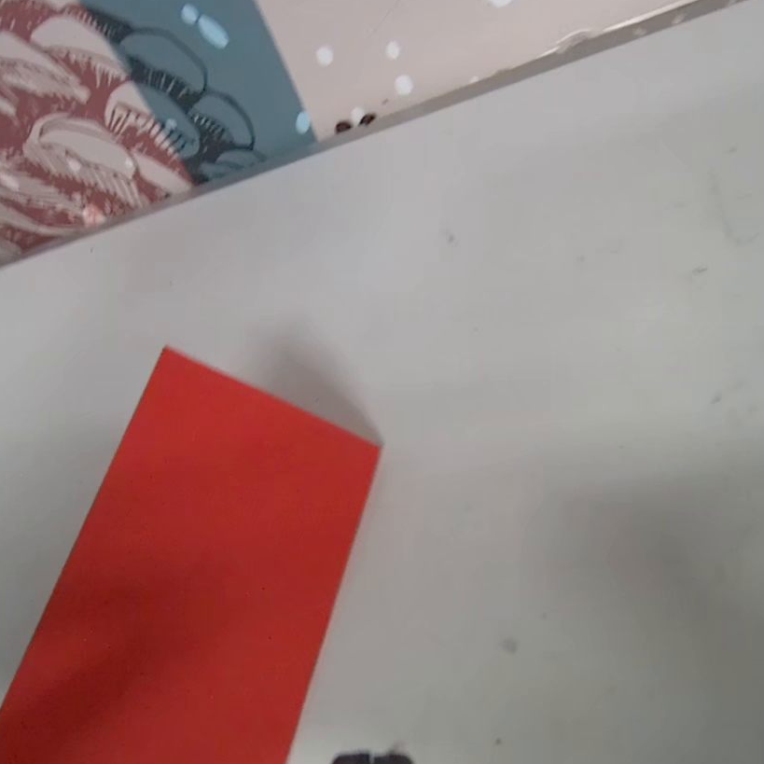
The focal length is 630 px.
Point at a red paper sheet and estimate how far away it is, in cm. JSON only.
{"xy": [124, 703], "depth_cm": 16.1}
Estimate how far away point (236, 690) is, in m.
0.174
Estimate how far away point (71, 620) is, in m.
0.158
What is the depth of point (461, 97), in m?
0.288
